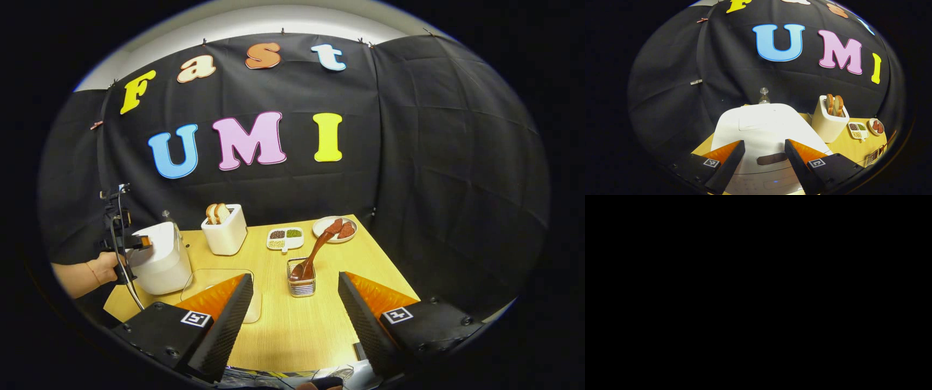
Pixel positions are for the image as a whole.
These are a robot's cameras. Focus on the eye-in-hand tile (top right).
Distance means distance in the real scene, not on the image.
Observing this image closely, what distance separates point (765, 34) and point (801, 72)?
1.123 ft

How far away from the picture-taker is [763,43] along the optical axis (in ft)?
1.55

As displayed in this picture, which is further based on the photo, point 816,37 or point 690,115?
point 690,115

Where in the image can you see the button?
[772,159]

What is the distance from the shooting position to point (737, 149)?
0.377 ft

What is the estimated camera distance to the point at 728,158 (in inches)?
3.39

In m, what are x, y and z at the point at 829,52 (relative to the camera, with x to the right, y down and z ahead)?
(0.408, -0.310, 0.360)

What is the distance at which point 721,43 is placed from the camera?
0.54 metres

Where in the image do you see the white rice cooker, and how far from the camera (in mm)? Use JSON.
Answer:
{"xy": [763, 128], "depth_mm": 212}

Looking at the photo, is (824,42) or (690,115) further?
(690,115)

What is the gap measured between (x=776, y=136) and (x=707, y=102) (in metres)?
0.76

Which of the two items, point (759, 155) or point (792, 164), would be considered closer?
point (792, 164)

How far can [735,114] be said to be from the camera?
273 millimetres

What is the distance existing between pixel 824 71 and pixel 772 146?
51.9cm

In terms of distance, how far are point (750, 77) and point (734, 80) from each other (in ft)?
0.42

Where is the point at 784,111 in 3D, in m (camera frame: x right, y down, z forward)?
(0.081, 0.049, 0.271)

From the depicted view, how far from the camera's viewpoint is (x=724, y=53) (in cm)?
56.8

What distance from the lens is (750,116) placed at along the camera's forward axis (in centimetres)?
26.1

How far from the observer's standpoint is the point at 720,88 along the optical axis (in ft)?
2.30
